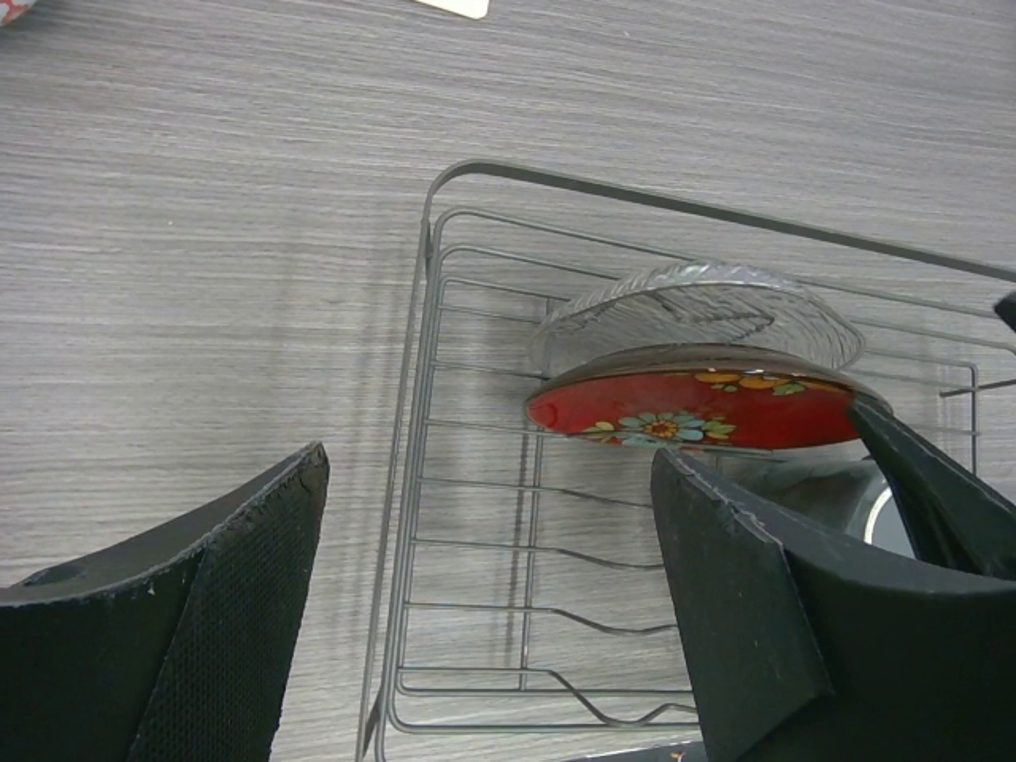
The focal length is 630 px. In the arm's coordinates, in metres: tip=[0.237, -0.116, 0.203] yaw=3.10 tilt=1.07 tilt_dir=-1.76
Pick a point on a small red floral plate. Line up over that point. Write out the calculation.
Small red floral plate: at (700, 396)
Spot straight below the gripper: (405, 478)
Gap right in the picture ≈ 0.104 m
Gap up in the picture ≈ 0.031 m
Picture right, in the arm's axes = (cos(yaw), sin(yaw)) = (cos(3.10), sin(3.10)) = (-0.999, 0.042)
Picture up, in the arm's axes = (-sin(yaw), cos(yaw)) = (-0.042, -0.999)
Move = gap right × picture right + gap up × picture up = 0.104 × (-0.999, 0.042) + 0.031 × (-0.042, -0.999) = (-0.105, -0.027) m
New position = tip + move = (0.237, -0.116) + (-0.105, -0.027) = (0.132, -0.143) m
Distance to move = √((-0.105)² + (-0.027)²) = 0.108 m
Lined up already (within 0.02 m)? 0.108 ≥ 0.02, so no
